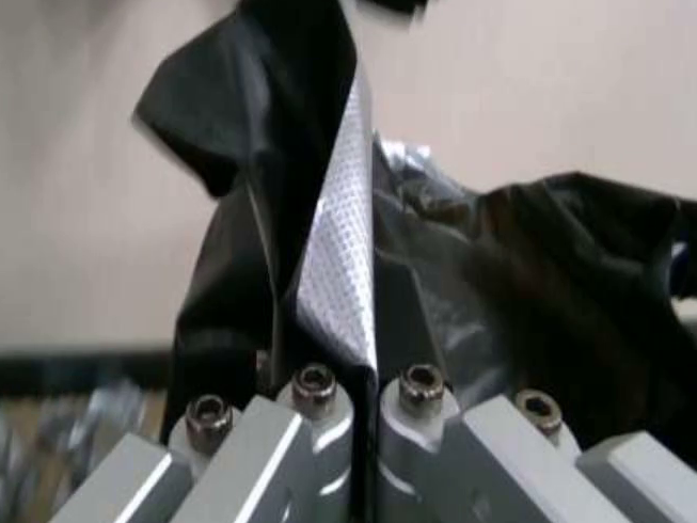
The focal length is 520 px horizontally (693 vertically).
From where the picture was taken, the spot at pixel 97,331 is about 53.1 cm away.
Subtracting the depth of the spot at pixel 164,178 from that of the spot at pixel 490,111 gives 9.9 cm.
The spot at pixel 21,239 has a depth from the camera of 45.4 cm.
The estimated distance from the spot at pixel 164,178 to the spot at pixel 86,278 is 11.4 cm.
Looking through the camera, the spot at pixel 86,278 is about 49.8 cm away.
